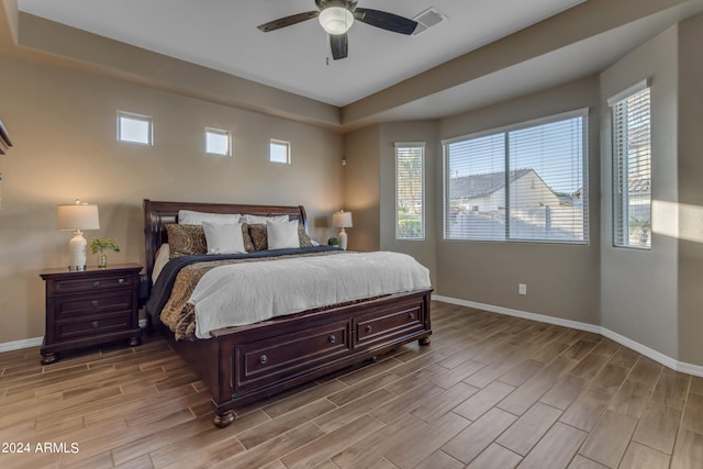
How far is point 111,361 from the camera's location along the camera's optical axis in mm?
2939

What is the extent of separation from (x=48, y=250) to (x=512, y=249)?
17.2 ft

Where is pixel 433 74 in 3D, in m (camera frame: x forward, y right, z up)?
(4.08, 0.99, 1.95)

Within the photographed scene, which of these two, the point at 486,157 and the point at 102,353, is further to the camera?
the point at 486,157

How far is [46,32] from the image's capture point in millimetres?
3064

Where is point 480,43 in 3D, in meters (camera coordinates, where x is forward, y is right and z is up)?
(3.51, 1.35, 2.00)

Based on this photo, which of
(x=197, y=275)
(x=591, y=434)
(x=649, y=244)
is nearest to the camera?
(x=591, y=434)

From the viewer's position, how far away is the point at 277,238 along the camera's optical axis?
402cm

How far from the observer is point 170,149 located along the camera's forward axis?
409 cm

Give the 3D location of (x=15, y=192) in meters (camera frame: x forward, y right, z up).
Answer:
(3.22, -3.22, 0.40)

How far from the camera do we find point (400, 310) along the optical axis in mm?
3090

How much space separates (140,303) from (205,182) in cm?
165

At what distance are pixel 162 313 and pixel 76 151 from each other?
6.92 ft

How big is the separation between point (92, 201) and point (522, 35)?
186 inches

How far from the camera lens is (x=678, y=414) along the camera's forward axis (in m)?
2.09

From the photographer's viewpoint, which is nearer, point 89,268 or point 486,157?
point 89,268

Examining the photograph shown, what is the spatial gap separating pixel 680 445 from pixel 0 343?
5267mm

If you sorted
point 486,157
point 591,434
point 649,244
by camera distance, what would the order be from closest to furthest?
point 591,434 < point 649,244 < point 486,157

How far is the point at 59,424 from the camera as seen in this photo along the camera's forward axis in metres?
2.01

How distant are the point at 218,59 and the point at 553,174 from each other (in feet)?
13.6

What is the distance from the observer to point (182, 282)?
8.63 feet

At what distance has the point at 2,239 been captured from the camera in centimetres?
317
